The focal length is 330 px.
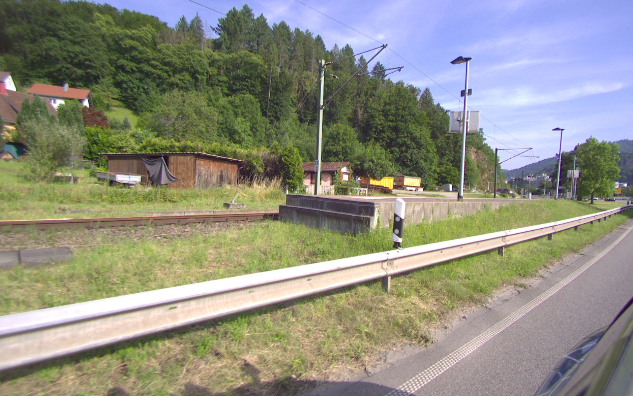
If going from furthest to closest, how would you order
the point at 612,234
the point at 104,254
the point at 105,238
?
the point at 612,234
the point at 105,238
the point at 104,254

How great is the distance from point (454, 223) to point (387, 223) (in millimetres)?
2296

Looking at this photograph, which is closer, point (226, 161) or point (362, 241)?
point (362, 241)

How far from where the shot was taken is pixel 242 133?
7360cm

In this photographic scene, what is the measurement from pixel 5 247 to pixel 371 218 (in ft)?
19.9

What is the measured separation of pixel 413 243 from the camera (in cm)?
626

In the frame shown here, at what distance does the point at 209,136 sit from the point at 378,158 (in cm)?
4404

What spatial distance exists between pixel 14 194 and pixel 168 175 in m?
10.8

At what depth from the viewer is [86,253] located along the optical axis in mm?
4702

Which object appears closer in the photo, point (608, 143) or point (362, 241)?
point (362, 241)

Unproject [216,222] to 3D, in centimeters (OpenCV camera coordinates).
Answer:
(-242, 69, 823)

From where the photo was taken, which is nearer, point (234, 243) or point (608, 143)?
point (234, 243)

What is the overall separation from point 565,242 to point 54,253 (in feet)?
38.0

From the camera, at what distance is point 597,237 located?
11118 millimetres

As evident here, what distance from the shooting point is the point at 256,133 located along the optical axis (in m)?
78.7

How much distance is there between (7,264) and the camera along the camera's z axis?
12.1 feet

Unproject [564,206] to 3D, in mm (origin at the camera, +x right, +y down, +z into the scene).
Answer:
(13561, 618, 17617)

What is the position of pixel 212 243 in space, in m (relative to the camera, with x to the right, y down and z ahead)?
(-1.81, 0.86, 5.95)

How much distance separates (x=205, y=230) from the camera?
7058mm

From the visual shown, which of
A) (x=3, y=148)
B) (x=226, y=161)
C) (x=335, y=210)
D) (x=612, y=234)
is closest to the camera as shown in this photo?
(x=335, y=210)

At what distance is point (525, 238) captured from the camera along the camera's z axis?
23.8 feet

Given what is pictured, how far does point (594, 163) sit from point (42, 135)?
7622cm

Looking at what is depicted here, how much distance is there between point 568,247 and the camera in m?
8.70
